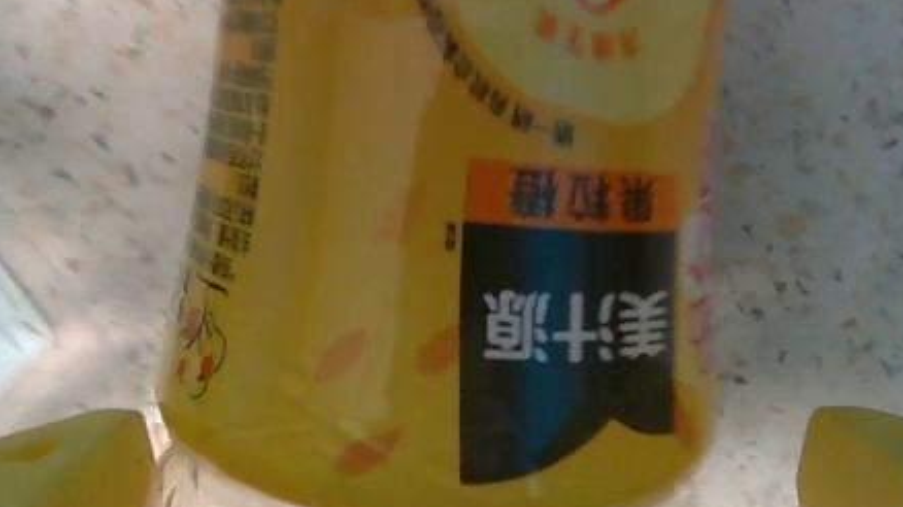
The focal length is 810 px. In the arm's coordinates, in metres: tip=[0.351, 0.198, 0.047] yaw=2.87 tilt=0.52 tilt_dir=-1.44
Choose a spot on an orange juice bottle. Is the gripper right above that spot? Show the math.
Orange juice bottle: pixel (440, 390)
Where the gripper would land: (474, 450)
Error right in the image ≈ 0.003 m
Error up in the image ≈ 0.014 m
Image right, in the arm's axes = (cos(yaw), sin(yaw)) = (cos(2.87), sin(2.87)) = (-0.963, 0.268)
Image up, in the arm's axes = (-sin(yaw), cos(yaw)) = (-0.268, -0.963)
Move = error right * image right + error up * image up = 0.003 * (-0.963, 0.268) + 0.014 * (-0.268, -0.963) = (-0.007, -0.013) m
Goal = tip + move = (0.351, 0.198) + (-0.007, -0.013) = (0.344, 0.185) m
Distance to move = sqrt((-0.007)^2 + (-0.013)^2) = 0.015 m
Lined up (within 0.02 m)? 0.015 < 0.02, so yes
